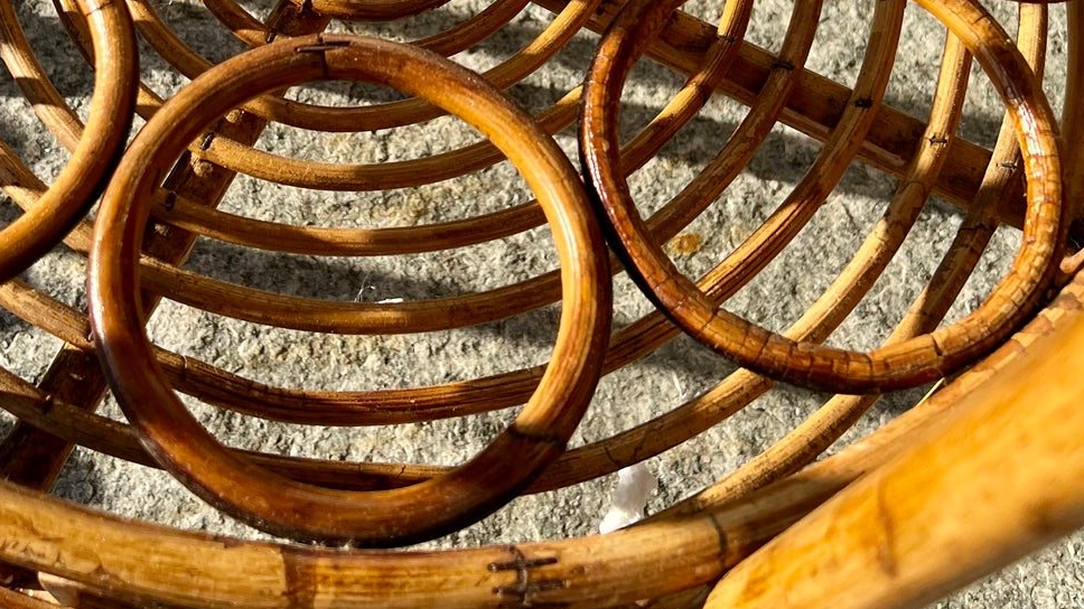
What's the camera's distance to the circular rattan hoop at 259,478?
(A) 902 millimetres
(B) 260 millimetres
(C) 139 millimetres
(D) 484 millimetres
(D) 484 millimetres

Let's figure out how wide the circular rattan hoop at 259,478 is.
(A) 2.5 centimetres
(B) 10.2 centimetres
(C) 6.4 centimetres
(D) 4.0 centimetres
(B) 10.2 centimetres

